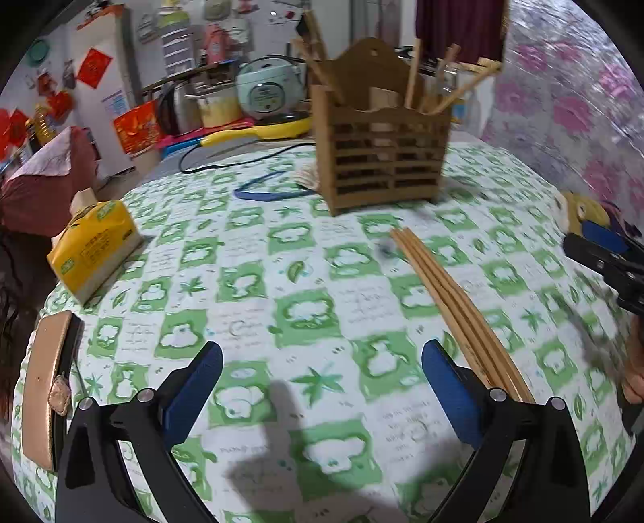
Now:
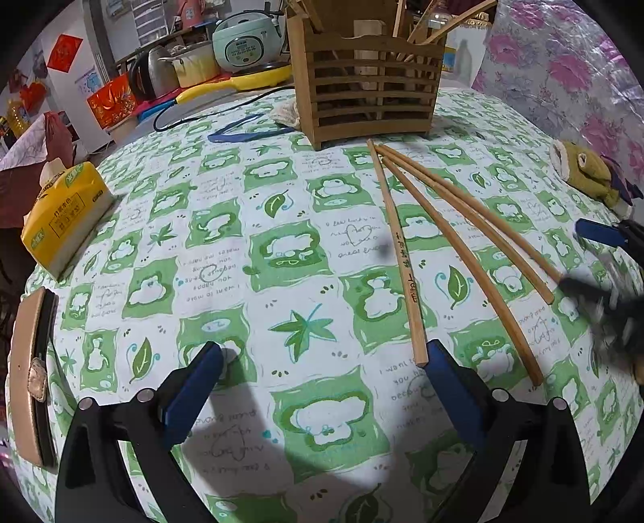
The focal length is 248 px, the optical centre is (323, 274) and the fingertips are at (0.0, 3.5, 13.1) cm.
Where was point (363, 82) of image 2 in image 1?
[378, 153]
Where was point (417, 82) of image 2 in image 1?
[427, 150]
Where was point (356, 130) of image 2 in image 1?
[369, 198]
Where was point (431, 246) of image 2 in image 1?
[429, 313]
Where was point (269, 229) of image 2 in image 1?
[290, 293]
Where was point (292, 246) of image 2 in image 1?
[310, 311]
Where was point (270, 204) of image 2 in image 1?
[292, 270]
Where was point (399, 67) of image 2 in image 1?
[411, 138]
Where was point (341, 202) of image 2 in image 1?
[354, 272]
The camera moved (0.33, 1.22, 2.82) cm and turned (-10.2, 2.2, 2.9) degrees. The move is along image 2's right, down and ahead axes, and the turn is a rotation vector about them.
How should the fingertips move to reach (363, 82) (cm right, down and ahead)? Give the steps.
Match in image 1: (378, 153)
Lens distortion: too large to triangulate
Depth ~ 17.3 cm
Right of the camera ~ 3.6 cm
Down from the camera ~ -17.4 cm
Offset = (right, down, depth) - fingertips = (3.6, -17.4, 17.3) - (0.0, 3.5, 13.1) = (3.6, -20.9, 4.2) cm
If I closed now, would that point be between the fingertips? no
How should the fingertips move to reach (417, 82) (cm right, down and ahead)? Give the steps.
Match in image 1: (427, 150)
Lens distortion: too large to triangulate
Depth ~ 17.9 cm
Right of the camera ~ 9.4 cm
Down from the camera ~ -19.2 cm
Offset = (right, down, depth) - fingertips = (9.4, -19.2, 17.9) - (0.0, 3.5, 13.1) = (9.4, -22.7, 4.8) cm
If I closed now, would that point be between the fingertips? no
